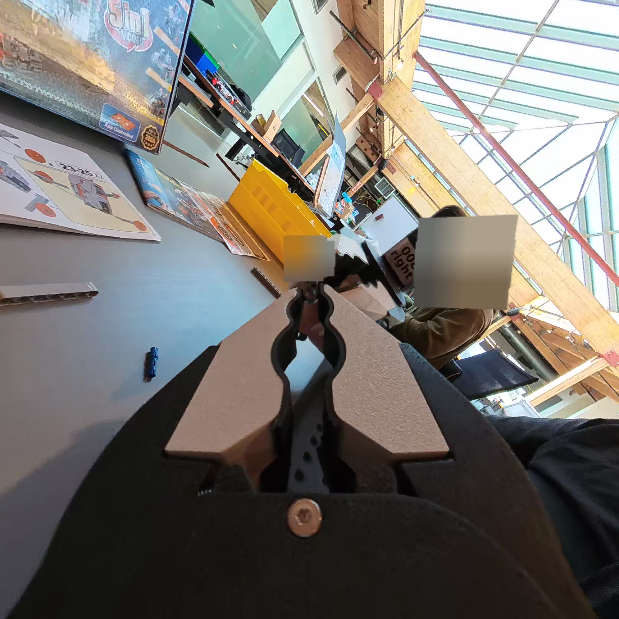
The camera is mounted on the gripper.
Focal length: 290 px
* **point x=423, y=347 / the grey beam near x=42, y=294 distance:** 101.3 centimeters
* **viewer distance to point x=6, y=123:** 26.3 centimeters
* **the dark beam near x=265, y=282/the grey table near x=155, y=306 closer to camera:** The grey table
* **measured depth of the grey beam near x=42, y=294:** 17.2 centimeters
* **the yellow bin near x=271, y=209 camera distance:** 60.0 centimeters
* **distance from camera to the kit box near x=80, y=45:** 28.5 centimeters
